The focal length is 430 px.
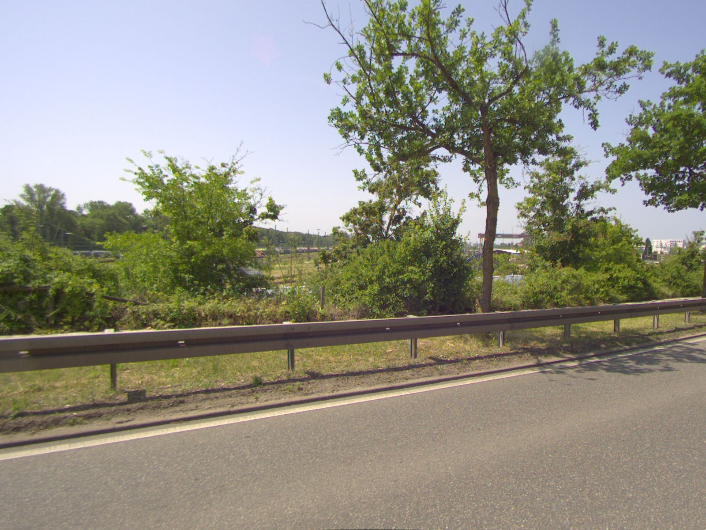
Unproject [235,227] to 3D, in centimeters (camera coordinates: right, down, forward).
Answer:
(-301, -92, 1137)

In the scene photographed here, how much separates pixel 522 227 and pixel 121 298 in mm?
17434

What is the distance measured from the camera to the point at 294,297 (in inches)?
429

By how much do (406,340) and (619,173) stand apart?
42.7 feet

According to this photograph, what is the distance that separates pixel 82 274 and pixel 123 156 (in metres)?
2.69

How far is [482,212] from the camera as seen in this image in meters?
8.17

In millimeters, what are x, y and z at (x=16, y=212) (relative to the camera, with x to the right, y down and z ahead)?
(-6086, -916, 8178)

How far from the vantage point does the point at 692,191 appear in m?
14.0

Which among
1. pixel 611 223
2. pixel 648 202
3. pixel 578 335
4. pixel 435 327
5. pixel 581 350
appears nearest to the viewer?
pixel 435 327

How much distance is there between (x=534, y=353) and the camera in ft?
23.5

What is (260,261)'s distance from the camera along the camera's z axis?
34.9ft

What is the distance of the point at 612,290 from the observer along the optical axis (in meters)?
16.9

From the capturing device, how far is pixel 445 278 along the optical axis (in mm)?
11729

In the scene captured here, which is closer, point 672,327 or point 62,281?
point 62,281

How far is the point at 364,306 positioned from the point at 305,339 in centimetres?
531

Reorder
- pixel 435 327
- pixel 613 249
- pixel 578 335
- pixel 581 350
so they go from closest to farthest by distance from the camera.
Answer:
1. pixel 435 327
2. pixel 581 350
3. pixel 578 335
4. pixel 613 249

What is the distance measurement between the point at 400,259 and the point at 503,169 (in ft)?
11.1

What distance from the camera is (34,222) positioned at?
8505 mm

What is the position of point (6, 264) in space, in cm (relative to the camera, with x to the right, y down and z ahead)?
(-573, 0, 748)

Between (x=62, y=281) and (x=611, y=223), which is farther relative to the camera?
(x=611, y=223)

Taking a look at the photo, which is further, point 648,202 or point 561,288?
point 648,202

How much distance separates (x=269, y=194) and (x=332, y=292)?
398cm

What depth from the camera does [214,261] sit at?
1188 centimetres
